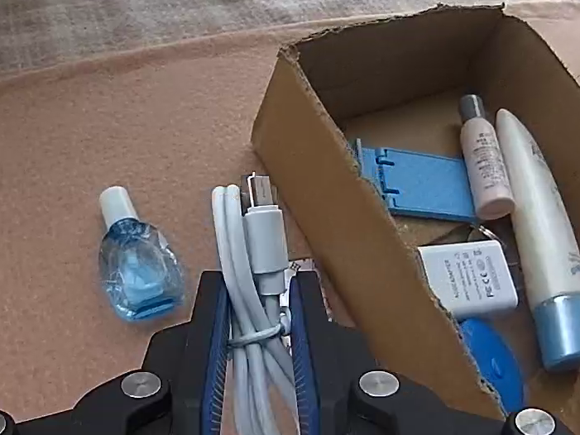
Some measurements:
Does moving the small blue bottle at pixel x=142, y=282 to the image centre require increasing its x-coordinate? Yes.
If the camera swivels sideways, in which direction, left or right, is the cardboard box at pixel x=390, y=80 lost before it is ever centred? Left.
